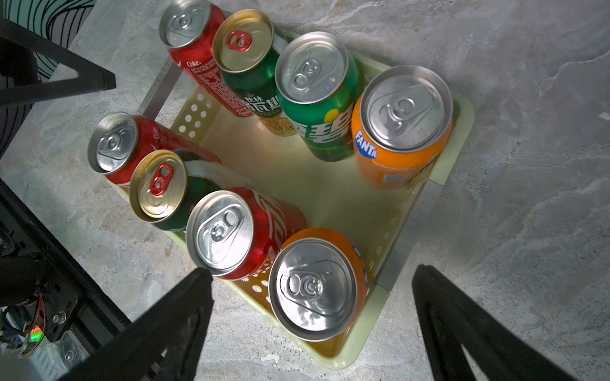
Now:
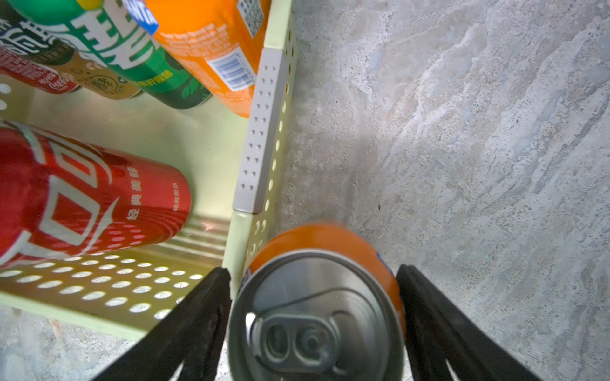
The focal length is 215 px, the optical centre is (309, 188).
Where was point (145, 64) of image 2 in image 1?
[326, 143]
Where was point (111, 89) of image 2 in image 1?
[280, 131]
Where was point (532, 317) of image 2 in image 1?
out of view
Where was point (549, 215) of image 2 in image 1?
out of view
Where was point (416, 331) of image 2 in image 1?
on the gripper
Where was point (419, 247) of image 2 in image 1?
hidden
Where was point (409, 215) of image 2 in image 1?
hidden
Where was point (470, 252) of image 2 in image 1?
out of view
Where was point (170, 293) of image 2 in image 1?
hidden
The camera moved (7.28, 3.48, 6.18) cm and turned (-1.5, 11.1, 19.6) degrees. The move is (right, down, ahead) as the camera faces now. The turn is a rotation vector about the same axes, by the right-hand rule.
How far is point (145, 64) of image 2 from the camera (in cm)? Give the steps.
In image 1: (326, 143)
Lens distortion: small, but non-square pixels can throw off triangulation
Estimated depth ≈ 14.4 cm
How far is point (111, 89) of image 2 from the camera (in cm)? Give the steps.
In image 1: (280, 131)
Lens distortion: small, but non-square pixels can throw off triangulation
Estimated depth ≈ 19.6 cm
